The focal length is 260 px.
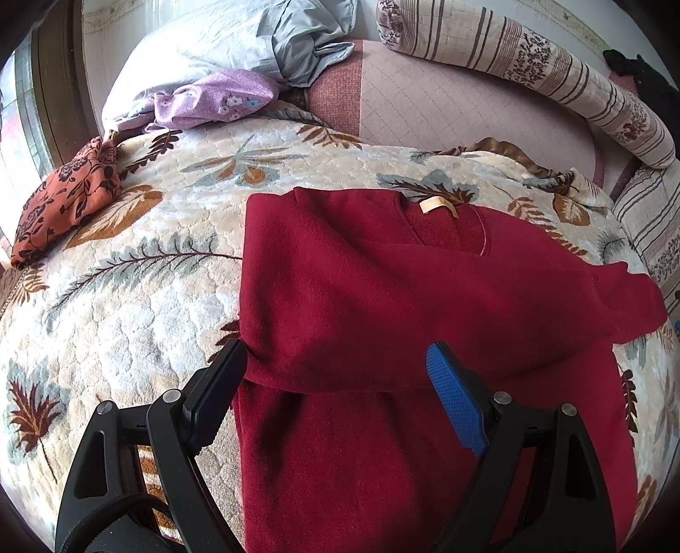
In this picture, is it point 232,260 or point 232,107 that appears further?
point 232,107

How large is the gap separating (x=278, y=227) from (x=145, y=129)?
1.522ft

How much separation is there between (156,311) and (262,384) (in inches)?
4.59

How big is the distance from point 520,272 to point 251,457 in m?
0.264

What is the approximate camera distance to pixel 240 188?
279 millimetres

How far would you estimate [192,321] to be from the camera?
0.173m

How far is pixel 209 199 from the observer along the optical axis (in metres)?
0.261

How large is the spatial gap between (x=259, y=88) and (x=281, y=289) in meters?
0.367

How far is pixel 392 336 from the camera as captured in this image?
0.166 m

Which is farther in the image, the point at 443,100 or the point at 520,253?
the point at 443,100

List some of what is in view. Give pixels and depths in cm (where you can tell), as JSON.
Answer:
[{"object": "tan label", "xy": [433, 205], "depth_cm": 26.6}, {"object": "purple garment", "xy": [212, 101], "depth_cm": 30.9}, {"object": "orange floral cloth", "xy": [63, 199]}, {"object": "leaf-patterned bedspread", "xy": [127, 297], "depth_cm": 17.8}, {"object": "white pillow", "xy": [178, 55]}, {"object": "striped bolster", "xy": [531, 64]}]

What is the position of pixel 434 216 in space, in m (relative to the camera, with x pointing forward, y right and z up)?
(0.259, 0.104, 0.066)

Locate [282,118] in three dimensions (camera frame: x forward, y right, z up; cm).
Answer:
(39.4, -9.4, 28.1)

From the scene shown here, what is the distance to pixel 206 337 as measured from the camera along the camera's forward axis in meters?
0.166

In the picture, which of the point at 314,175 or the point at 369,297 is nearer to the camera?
the point at 369,297

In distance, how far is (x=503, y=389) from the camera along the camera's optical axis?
149mm

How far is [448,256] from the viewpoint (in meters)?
0.219

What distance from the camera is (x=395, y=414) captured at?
13.9 cm
